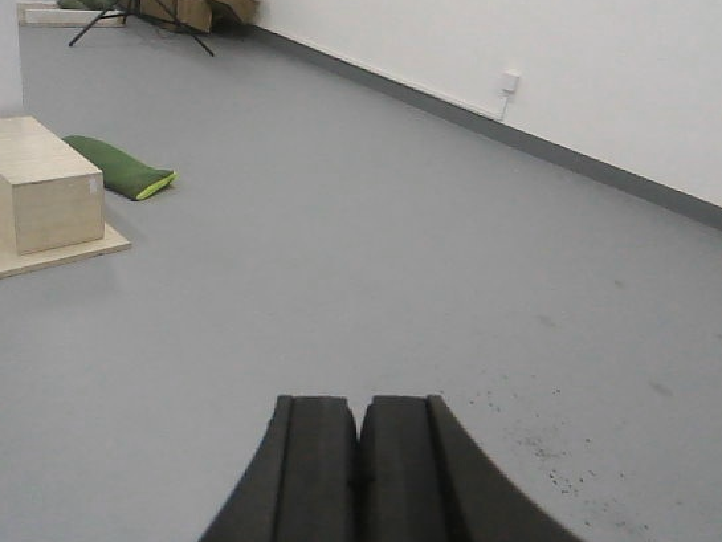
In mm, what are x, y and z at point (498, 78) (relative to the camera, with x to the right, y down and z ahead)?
(724, -1016, 3463)

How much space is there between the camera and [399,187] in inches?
105.36

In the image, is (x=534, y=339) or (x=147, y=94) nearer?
(x=534, y=339)

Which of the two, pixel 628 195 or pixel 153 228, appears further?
pixel 628 195

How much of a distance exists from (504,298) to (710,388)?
597 mm

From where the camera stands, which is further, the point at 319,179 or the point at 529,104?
the point at 529,104

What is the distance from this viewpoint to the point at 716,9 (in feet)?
8.929

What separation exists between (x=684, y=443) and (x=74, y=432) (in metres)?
1.334

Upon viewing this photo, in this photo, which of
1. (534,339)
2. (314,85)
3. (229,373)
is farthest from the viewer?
(314,85)

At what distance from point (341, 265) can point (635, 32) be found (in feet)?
6.283

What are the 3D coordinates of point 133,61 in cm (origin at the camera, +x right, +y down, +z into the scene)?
(-126.9, -117.0, 366.6)

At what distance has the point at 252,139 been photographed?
2858mm

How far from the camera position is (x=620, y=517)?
1312 millimetres

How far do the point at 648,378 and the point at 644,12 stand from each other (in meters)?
1.890

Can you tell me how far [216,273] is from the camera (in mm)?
1832

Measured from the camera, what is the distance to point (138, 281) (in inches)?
68.17

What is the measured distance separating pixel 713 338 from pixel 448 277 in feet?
2.702

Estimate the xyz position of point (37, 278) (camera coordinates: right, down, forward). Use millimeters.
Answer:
(-813, 19, 1659)

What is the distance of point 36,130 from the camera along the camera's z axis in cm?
192.7

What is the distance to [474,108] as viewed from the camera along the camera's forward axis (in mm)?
3607

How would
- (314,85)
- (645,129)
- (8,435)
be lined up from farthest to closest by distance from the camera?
(314,85) → (645,129) → (8,435)

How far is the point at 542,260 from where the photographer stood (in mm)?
2302

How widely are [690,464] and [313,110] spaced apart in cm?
250.4
